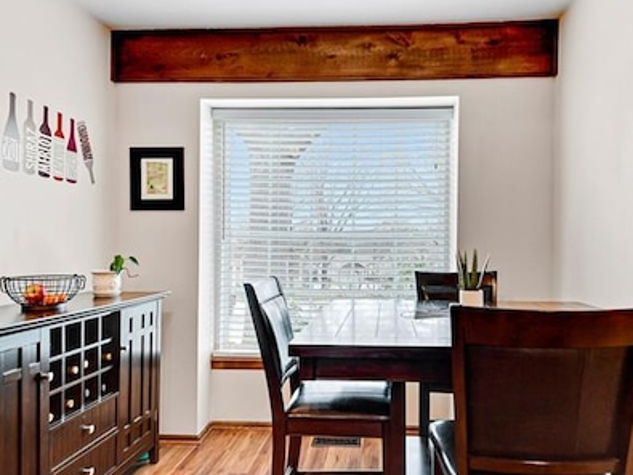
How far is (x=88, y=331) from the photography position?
2.53 metres

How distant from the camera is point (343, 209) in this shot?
3.78 metres

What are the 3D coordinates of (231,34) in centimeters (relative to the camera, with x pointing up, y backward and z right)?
(128, -365, -53)

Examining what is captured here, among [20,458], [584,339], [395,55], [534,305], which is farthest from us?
[395,55]

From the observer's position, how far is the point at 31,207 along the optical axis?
2.88m

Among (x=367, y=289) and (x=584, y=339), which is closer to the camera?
(x=584, y=339)

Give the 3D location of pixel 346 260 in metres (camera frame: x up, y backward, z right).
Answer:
(-0.16, -3.79, 0.21)

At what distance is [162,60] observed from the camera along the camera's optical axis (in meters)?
3.72

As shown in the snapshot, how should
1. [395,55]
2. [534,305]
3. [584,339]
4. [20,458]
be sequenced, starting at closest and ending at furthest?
1. [584,339]
2. [20,458]
3. [534,305]
4. [395,55]

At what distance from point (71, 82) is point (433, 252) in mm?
2380

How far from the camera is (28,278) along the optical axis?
2.46 meters

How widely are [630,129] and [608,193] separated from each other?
34cm

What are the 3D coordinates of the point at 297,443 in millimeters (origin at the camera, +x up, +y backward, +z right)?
(-895, -2434, -80)

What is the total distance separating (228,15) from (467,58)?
1.46 m

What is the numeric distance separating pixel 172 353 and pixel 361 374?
2319 mm

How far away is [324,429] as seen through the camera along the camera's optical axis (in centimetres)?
203

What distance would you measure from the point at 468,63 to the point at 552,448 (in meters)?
2.70

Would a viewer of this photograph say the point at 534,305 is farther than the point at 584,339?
Yes

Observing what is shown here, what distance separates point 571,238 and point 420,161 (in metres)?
1.11

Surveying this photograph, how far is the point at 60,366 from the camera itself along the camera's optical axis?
91.5 inches

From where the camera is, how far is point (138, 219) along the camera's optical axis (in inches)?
147

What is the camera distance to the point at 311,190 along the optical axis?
12.5ft

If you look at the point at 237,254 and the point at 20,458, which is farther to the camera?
the point at 237,254
